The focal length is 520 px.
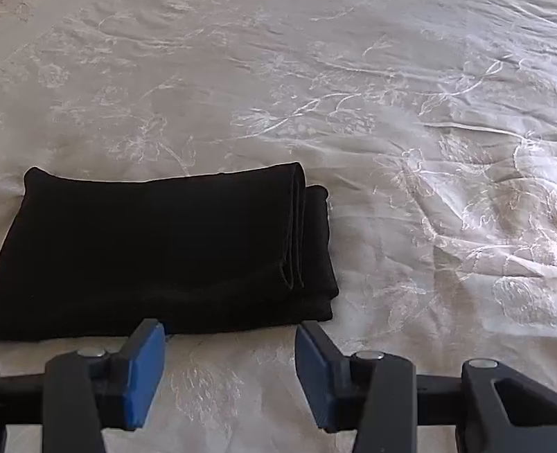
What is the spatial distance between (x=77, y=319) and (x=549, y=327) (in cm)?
37.5

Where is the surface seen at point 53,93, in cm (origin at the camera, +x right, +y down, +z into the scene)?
(-31.3, -18.7, 65.8)

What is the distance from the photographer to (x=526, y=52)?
0.629 meters

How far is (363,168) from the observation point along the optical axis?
0.497 meters

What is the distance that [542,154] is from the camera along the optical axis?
49.1 centimetres

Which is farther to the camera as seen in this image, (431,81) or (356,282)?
(431,81)

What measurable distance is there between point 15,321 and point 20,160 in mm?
246

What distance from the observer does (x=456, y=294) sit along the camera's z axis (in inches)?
15.62

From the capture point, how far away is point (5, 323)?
398 mm

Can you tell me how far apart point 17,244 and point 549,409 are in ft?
1.629

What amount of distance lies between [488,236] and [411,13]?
459 millimetres

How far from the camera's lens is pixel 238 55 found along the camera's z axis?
26.87 inches

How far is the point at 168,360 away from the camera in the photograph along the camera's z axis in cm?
37.8

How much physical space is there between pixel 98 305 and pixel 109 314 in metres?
0.016

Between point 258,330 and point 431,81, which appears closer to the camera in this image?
point 258,330

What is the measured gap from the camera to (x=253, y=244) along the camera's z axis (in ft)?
1.375

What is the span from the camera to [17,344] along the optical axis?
0.395 meters

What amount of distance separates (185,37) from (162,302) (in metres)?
0.500

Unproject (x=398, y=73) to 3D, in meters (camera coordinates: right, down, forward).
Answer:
(0.154, -0.191, 0.618)

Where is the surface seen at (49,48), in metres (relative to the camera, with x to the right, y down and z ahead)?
(-0.361, -0.284, 0.728)

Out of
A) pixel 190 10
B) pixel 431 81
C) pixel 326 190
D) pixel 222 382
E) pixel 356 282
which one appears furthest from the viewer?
pixel 190 10

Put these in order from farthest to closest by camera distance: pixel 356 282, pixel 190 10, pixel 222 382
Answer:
1. pixel 190 10
2. pixel 356 282
3. pixel 222 382

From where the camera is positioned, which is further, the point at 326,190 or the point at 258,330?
the point at 326,190
